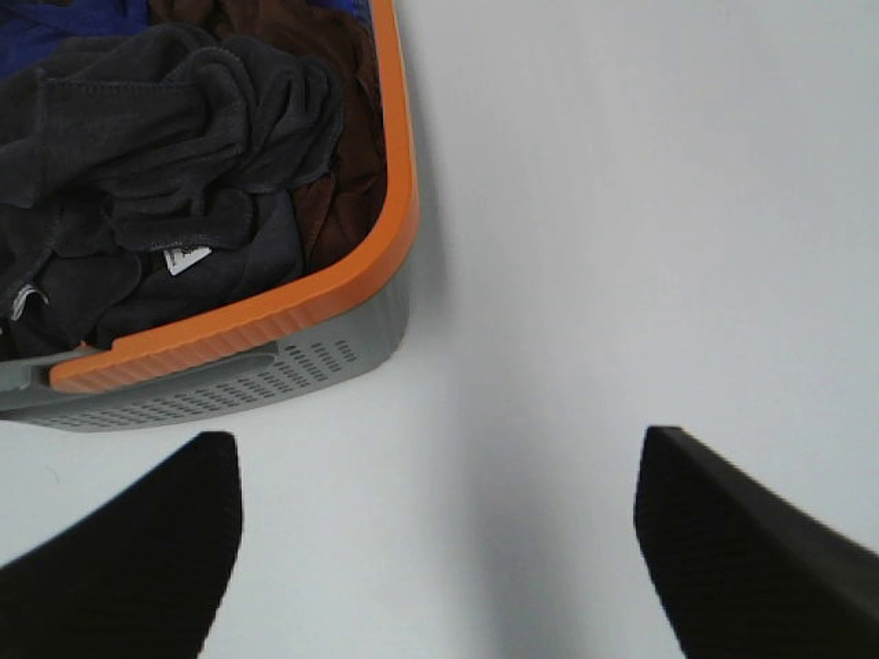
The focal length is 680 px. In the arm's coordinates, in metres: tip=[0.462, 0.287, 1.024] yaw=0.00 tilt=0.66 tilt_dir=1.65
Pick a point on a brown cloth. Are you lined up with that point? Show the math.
Brown cloth: at (337, 206)
Spot straight below the gripper: (454, 497)
Offset right in the picture ~ -0.066 m
Offset up in the picture ~ 0.157 m
Picture right, in the arm's axes = (cos(yaw), sin(yaw)) = (cos(0.00), sin(0.00)) = (1.000, 0.000)
Picture up, in the arm's axes = (-sin(yaw), cos(yaw)) = (0.000, 1.000)
Move = offset right * picture right + offset up * picture up = -0.066 * (1.000, 0.000) + 0.157 * (0.000, 1.000) = (-0.066, 0.157) m
New position = tip + move = (0.462, 0.287) + (-0.066, 0.157) = (0.396, 0.444) m
Length of the move = sqrt((-0.066)**2 + 0.157**2) = 0.170 m
Lined up (within 0.02 m)? 0.170 >= 0.02, so no
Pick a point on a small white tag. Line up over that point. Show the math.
Small white tag: at (179, 260)
Spot straight below the gripper: (454, 497)
Offset right in the picture ~ -0.149 m
Offset up in the picture ~ 0.122 m
Picture right, in the arm's axes = (cos(yaw), sin(yaw)) = (cos(0.00), sin(0.00)) = (1.000, 0.000)
Picture up, in the arm's axes = (-sin(yaw), cos(yaw)) = (0.000, 1.000)
Move = offset right * picture right + offset up * picture up = -0.149 * (1.000, 0.000) + 0.122 * (0.000, 1.000) = (-0.149, 0.122) m
New position = tip + move = (0.462, 0.287) + (-0.149, 0.122) = (0.313, 0.409) m
Length of the move = sqrt((-0.149)**2 + 0.122**2) = 0.193 m
Lined up before the move (within 0.02 m)? 0.193 >= 0.02, so no
